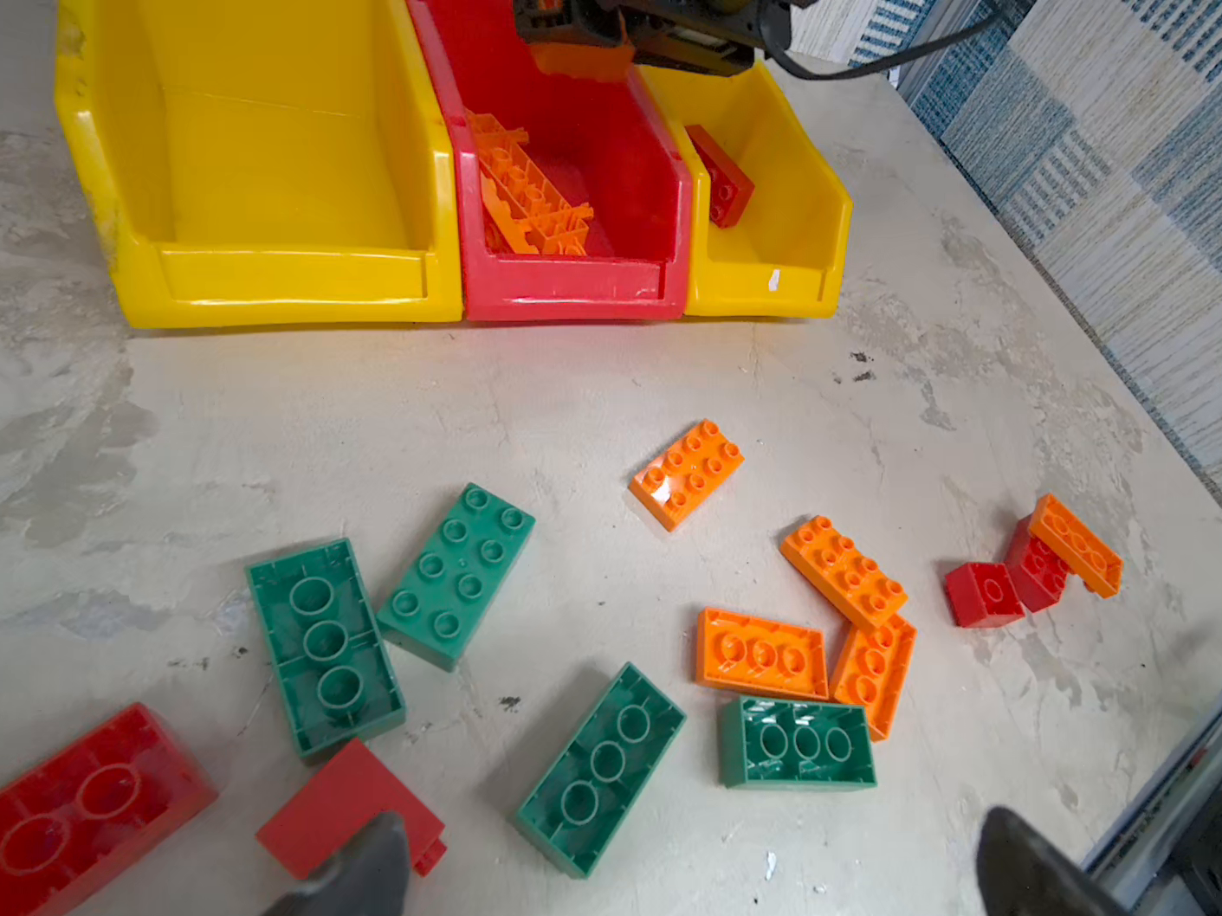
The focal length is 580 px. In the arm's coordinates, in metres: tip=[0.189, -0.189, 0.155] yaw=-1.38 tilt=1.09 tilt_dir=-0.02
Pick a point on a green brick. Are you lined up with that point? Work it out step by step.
Green brick: at (582, 798)
Where the gripper would land if lowered vertically: (530, 878)
Gap right in the picture ≈ 0.013 m
Gap up in the picture ≈ 0.023 m
Picture right, in the arm's axes = (cos(yaw), sin(yaw)) = (cos(-1.38), sin(-1.38)) = (0.190, -0.982)
Picture up, in the arm's axes = (-sin(yaw), cos(yaw)) = (0.982, 0.190)
Move = gap right × picture right + gap up × picture up = 0.013 × (0.190, -0.982) + 0.023 × (0.982, 0.190) = (0.025, -0.008) m
New position = tip + move = (0.189, -0.189) + (0.025, -0.008) = (0.214, -0.197) m
Length of the move = √(0.025² + (-0.008)²) = 0.026 m
Lined up (within 0.02 m)? 0.026 ≥ 0.02, so no
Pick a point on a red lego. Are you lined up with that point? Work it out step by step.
Red lego: at (34, 849)
Where the gripper would land if lowered vertically: (530, 878)
Gap right in the picture ≈ -0.132 m
Gap up in the picture ≈ 0.003 m
Picture right, in the arm's axes = (cos(yaw), sin(yaw)) = (cos(-1.38), sin(-1.38)) = (0.190, -0.982)
Picture up, in the arm's axes = (-sin(yaw), cos(yaw)) = (0.982, 0.190)
Move = gap right × picture right + gap up × picture up = -0.132 × (0.190, -0.982) + 0.003 × (0.982, 0.190) = (-0.022, 0.130) m
New position = tip + move = (0.189, -0.189) + (-0.022, 0.130) = (0.167, -0.059) m
Length of the move = √((-0.022)² + 0.130²) = 0.132 m
Lined up (within 0.02 m)? 0.132 ≥ 0.02, so no
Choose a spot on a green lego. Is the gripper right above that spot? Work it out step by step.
Green lego: at (432, 611)
Where the gripper would land if lowered vertically: (530, 878)
Gap right in the picture ≈ -0.051 m
Gap up in the picture ≈ 0.078 m
Picture right, in the arm's axes = (cos(yaw), sin(yaw)) = (cos(-1.38), sin(-1.38)) = (0.190, -0.982)
Picture up, in the arm's axes = (-sin(yaw), cos(yaw)) = (0.982, 0.190)
Move = gap right × picture right + gap up × picture up = -0.051 × (0.190, -0.982) + 0.078 × (0.982, 0.190) = (0.067, 0.065) m
New position = tip + move = (0.189, -0.189) + (0.067, 0.065) = (0.256, -0.124) m
Length of the move = √(0.067² + 0.065²) = 0.093 m
Lined up (within 0.02 m)? 0.093 ≥ 0.02, so no
